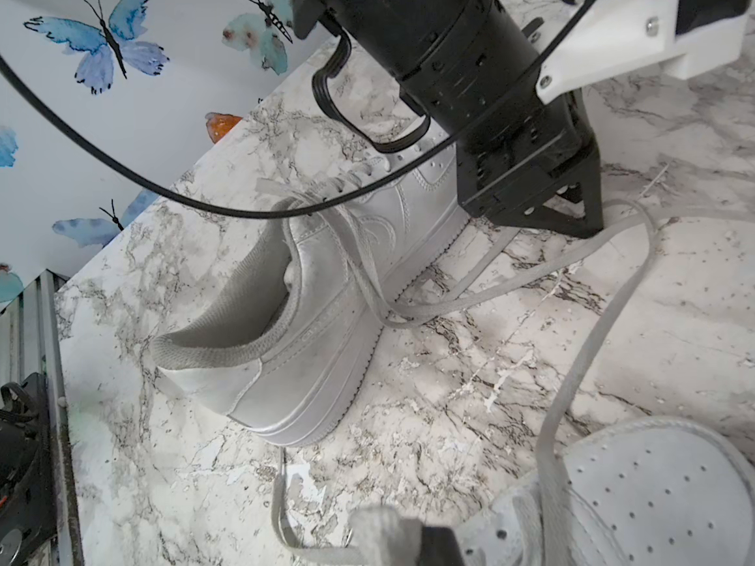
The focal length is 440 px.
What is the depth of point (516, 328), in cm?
28.0
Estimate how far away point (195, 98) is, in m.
0.62
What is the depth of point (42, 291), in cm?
58.2
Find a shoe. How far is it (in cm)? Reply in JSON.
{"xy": [272, 359], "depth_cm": 24.1}
